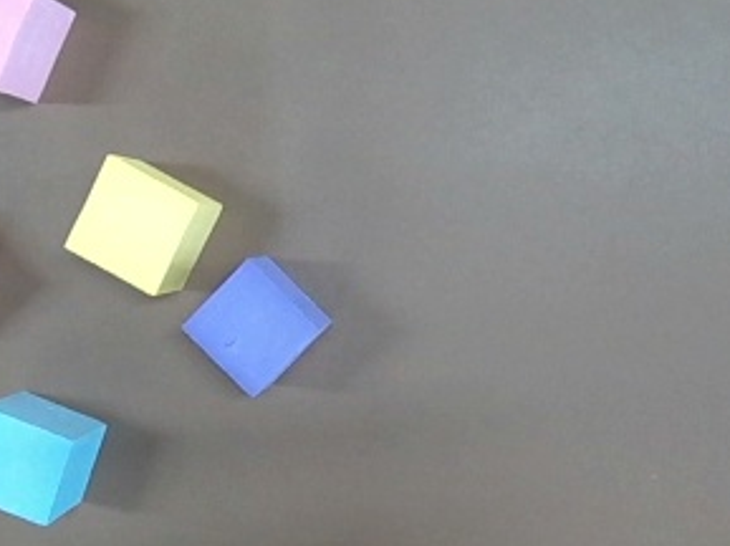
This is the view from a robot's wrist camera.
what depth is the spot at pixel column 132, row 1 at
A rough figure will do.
That's 0.65 metres.
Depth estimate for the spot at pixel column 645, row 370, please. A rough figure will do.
0.63 metres, roughly.
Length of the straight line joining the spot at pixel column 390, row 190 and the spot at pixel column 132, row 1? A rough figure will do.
Roughly 0.20 metres.
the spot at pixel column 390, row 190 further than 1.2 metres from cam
Nope.
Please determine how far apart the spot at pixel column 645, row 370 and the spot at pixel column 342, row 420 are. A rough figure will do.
About 0.20 metres, straight-line.
